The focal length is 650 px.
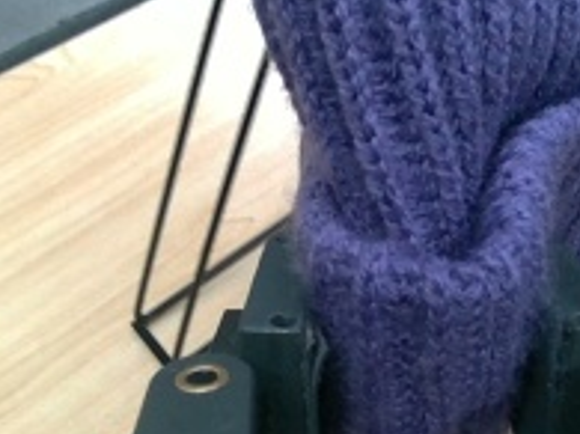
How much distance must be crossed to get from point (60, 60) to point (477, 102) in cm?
38.1

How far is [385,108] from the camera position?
0.069 meters

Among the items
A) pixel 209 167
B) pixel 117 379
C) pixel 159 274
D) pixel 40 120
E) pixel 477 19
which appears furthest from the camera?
pixel 40 120

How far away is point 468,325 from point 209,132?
1.004 ft

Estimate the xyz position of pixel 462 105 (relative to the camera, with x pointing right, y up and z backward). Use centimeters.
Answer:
(1.9, 1.2, -7.0)

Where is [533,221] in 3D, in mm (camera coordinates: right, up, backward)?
(28, -1, -72)

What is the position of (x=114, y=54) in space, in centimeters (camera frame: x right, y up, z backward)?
(-10.6, 9.9, -40.8)

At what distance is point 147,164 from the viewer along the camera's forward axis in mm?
352

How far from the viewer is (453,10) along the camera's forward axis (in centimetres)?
6.6

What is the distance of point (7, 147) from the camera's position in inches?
14.43

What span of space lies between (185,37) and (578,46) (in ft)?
1.199

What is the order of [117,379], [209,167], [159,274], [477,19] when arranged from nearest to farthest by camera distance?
[477,19] < [117,379] < [159,274] < [209,167]

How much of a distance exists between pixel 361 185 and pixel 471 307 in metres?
0.018

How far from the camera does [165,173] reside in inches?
13.70

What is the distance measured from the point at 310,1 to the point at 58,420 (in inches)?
9.92

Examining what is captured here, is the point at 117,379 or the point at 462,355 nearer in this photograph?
the point at 462,355

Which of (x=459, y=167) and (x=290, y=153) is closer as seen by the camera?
(x=459, y=167)

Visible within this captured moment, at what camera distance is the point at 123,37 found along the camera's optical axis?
1.371ft

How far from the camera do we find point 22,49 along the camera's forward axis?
134.6 centimetres

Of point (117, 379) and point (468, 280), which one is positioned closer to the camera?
point (468, 280)

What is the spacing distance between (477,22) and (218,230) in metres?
0.263

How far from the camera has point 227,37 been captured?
1.354 feet

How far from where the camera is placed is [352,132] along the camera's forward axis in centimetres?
7.0
